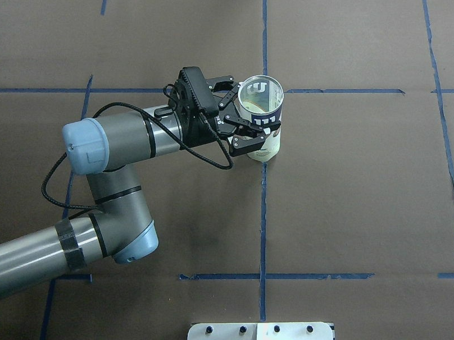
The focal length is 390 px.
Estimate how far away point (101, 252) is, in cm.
60.4
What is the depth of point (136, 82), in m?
0.899
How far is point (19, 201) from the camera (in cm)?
79.9
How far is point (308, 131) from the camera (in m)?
0.863
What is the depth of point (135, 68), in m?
0.913
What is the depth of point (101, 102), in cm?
88.5
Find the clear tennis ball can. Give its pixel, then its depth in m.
(260, 97), 0.730 m
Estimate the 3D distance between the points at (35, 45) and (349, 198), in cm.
81.2
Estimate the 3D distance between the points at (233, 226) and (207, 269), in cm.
9.5
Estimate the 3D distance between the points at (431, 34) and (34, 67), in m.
0.944
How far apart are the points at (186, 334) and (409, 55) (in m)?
0.764
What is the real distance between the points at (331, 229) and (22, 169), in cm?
65.4
